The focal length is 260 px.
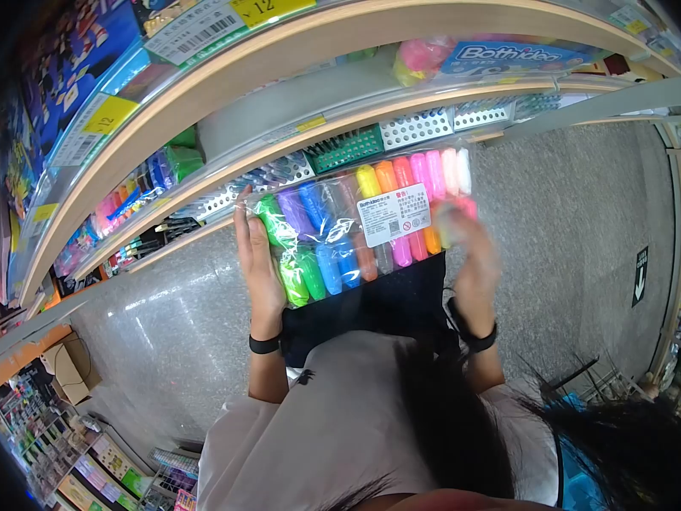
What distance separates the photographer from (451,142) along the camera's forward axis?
1.563 feet

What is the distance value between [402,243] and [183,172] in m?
0.302

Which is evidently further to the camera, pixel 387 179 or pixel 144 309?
pixel 144 309

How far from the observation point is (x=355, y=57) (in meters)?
0.279

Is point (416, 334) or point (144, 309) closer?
point (416, 334)

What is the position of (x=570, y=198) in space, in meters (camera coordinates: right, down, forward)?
(0.749, -0.182, 0.586)

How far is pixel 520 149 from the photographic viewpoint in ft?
1.895

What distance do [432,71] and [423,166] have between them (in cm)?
11.6

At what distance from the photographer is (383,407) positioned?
0.793 feet

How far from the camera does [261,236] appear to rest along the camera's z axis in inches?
10.45

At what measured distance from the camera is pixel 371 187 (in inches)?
10.98

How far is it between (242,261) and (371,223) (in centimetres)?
14.9

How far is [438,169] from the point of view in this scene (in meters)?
0.290

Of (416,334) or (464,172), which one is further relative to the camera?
(416,334)

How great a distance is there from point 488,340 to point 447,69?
13.56 inches

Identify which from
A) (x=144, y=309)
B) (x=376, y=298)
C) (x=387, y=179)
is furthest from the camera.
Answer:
(x=144, y=309)

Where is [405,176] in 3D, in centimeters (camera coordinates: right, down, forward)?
(7.4, -9.1, 28.4)

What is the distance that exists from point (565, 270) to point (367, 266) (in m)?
0.820

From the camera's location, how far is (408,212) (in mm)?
284

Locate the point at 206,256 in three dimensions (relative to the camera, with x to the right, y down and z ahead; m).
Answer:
(-0.420, 0.006, 0.743)

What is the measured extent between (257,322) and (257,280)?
2.21 inches

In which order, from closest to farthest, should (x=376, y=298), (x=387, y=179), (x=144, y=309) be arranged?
1. (x=387, y=179)
2. (x=376, y=298)
3. (x=144, y=309)

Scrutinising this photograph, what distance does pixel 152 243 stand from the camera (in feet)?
1.886
